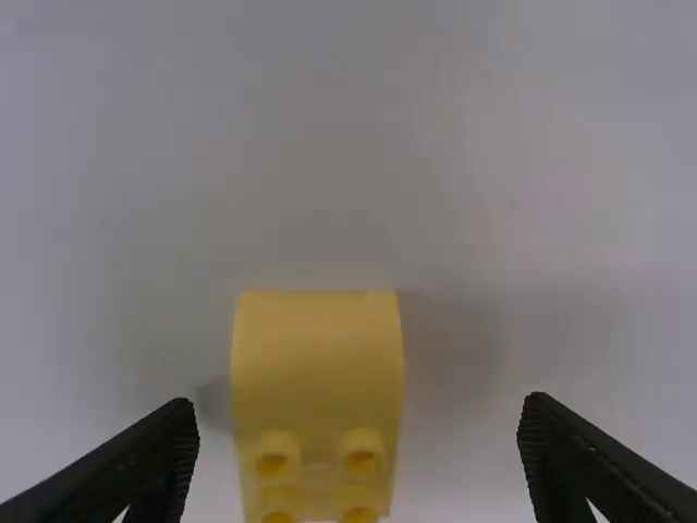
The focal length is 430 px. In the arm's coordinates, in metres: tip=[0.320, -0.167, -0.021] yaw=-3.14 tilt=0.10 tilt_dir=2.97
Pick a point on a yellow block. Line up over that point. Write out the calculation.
Yellow block: pixel (317, 361)
Where the gripper would land: (360, 420)
Offset right in the image ≈ -0.008 m
Offset up in the image ≈ 0.023 m
Image right, in the arm's axes = (cos(yaw), sin(yaw)) = (cos(-3.14), sin(-3.14)) = (-1.000, -0.002)
Image up, in the arm's axes = (-sin(yaw), cos(yaw)) = (0.002, -1.000)
Move = offset right · image right + offset up · image up = -0.008 · (-1.000, -0.002) + 0.023 · (0.002, -1.000) = (0.008, -0.023) m
Target = tip + move = (0.320, -0.167) + (0.008, -0.023) = (0.328, -0.190) m
Length of the move = √(0.008² + (-0.023)²) = 0.024 m
Lined up before moving (within 0.02 m)? 0.024 ≥ 0.02, so no
